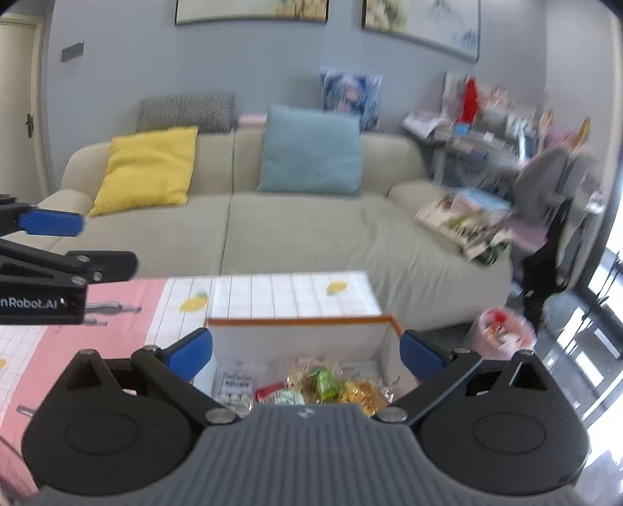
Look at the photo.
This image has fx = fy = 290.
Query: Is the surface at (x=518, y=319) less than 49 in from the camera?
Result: Yes.
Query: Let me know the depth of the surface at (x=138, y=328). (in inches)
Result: 20.7 in.
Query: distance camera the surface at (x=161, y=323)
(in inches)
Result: 21.6 in.
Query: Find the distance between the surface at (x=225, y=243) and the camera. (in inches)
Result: 34.3 in.
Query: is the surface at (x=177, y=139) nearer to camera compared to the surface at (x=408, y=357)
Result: No.
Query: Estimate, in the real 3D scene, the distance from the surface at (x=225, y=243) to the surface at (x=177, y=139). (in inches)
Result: 24.9 in.
